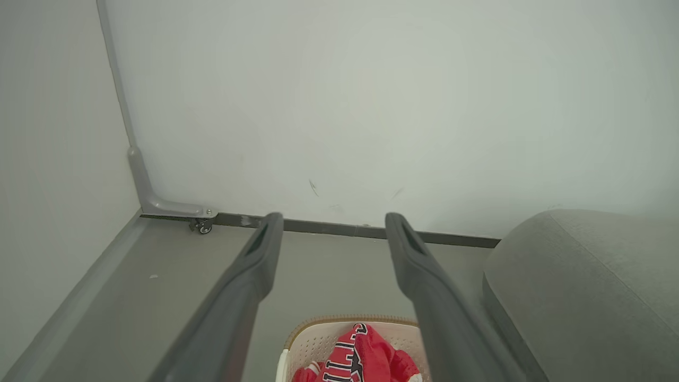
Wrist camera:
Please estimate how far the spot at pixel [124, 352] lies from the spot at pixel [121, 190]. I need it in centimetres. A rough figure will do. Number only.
38
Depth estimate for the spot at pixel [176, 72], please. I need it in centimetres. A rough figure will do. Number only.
61
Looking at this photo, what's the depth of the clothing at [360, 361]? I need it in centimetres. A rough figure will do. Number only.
43
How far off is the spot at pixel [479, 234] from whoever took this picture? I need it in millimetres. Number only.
947
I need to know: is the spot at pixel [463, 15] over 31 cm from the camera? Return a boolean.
true
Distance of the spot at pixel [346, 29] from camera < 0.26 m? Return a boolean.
false
